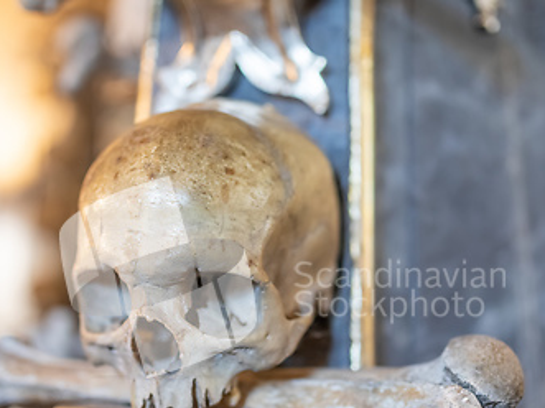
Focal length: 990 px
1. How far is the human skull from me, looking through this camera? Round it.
21 inches
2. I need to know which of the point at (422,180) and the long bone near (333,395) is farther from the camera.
The point at (422,180)
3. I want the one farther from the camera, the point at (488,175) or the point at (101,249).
The point at (488,175)
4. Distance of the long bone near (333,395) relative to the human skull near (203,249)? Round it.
5 inches
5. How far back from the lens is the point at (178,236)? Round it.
20 inches
